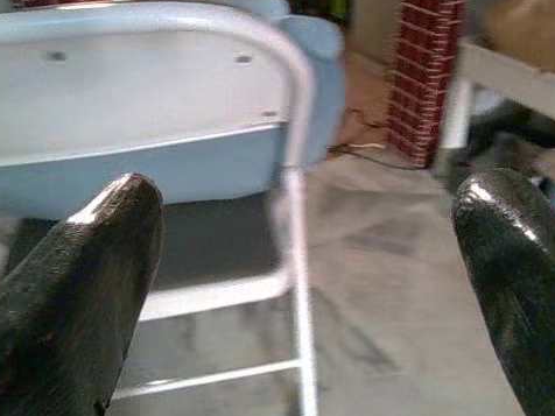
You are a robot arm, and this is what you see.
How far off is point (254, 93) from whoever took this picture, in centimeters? 45.3 centimeters
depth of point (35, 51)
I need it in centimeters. 35.3 centimeters
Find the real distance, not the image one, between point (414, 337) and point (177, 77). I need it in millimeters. 782 millimeters
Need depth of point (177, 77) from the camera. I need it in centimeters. 40.6 centimeters
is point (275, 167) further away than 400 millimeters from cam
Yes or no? yes
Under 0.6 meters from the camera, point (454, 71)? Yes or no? no
